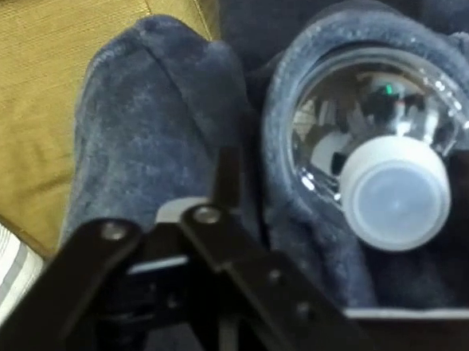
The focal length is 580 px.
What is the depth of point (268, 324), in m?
0.09
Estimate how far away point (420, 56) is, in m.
0.18
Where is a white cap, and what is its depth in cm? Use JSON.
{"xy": [396, 189], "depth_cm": 15.0}
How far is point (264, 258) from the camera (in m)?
0.10
